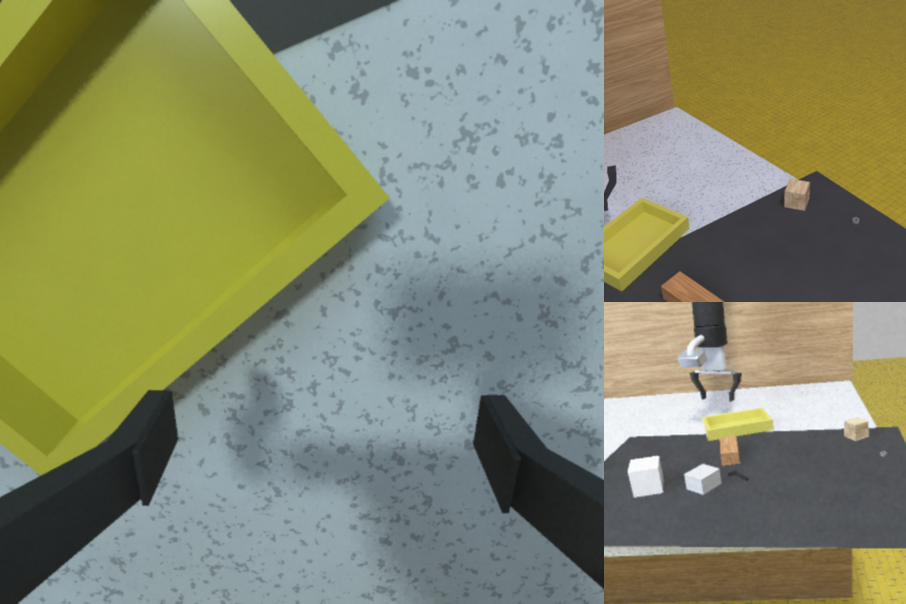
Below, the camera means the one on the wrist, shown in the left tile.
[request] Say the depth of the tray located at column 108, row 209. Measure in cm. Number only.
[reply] 14.6
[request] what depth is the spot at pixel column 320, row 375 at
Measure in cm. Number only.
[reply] 16.6
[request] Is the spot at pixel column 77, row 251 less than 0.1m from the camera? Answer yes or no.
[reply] No
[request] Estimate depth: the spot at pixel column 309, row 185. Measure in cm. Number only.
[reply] 14.0
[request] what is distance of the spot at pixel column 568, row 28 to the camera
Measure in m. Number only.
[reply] 0.125
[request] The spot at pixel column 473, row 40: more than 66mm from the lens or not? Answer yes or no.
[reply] Yes
